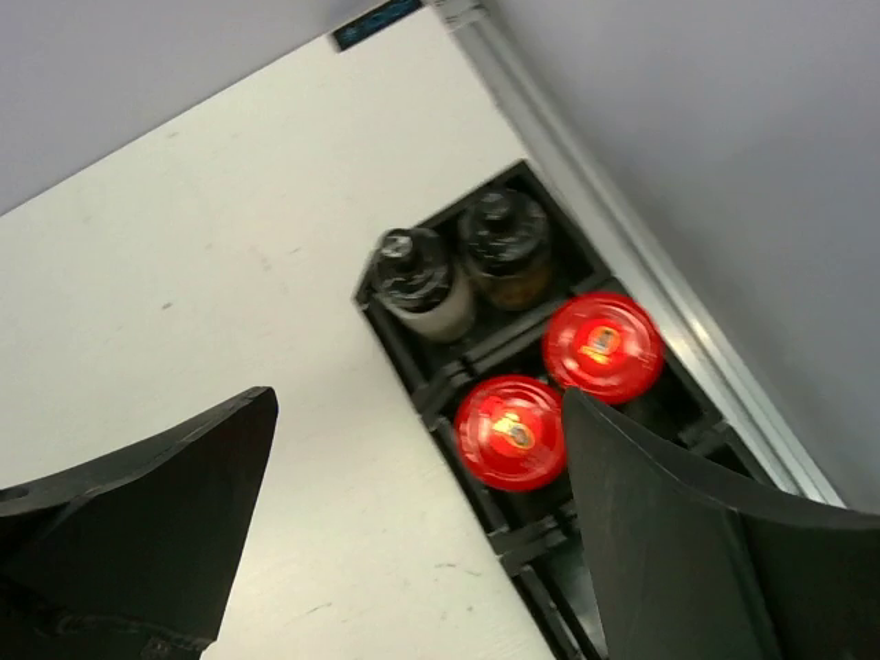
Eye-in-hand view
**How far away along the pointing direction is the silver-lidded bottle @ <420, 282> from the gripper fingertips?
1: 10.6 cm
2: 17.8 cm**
2: 17.8 cm

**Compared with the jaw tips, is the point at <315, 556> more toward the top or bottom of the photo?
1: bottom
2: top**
1: bottom

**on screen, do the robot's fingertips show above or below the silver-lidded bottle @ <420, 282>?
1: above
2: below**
2: below

